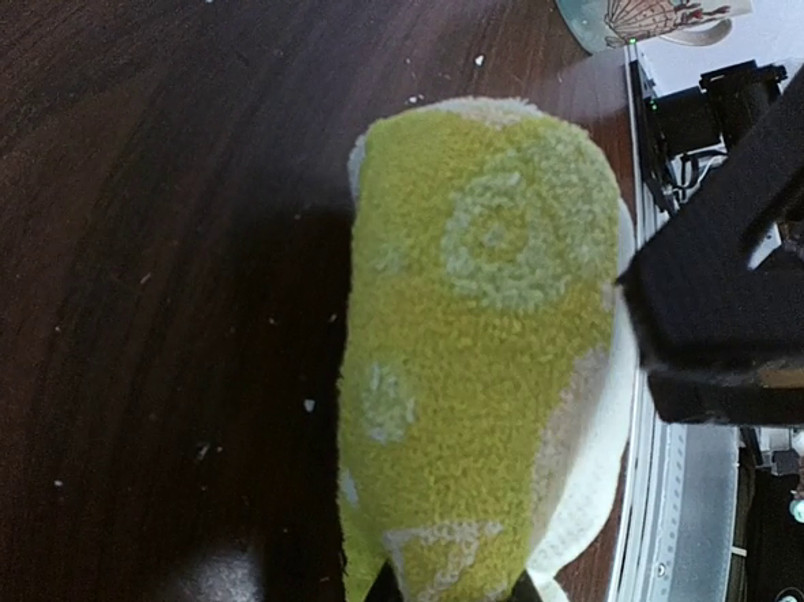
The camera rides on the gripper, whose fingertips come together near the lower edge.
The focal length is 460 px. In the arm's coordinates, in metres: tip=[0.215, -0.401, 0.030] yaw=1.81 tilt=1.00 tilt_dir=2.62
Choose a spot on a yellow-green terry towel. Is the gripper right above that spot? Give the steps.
Yellow-green terry towel: at (485, 245)
Where the gripper would land: (383, 558)
Error right in the image: about -0.024 m (measured in the arm's xy plane; from this camera angle, the point appears right of the landing spot)
Error up in the image: about 0.060 m
Image right, in the arm's axes = (cos(yaw), sin(yaw)) = (cos(1.81), sin(1.81)) = (-0.237, 0.972)
Image up, in the arm's axes = (-sin(yaw), cos(yaw)) = (-0.972, -0.237)
Move = error right * image right + error up * image up = -0.024 * (-0.237, 0.972) + 0.060 * (-0.972, -0.237) = (-0.053, -0.038) m
Goal = tip + move = (0.215, -0.401) + (-0.053, -0.038) = (0.162, -0.439) m
Length of the move = sqrt((-0.053)^2 + (-0.038)^2) = 0.065 m
Lined up (within 0.02 m)? 0.065 >= 0.02, so no
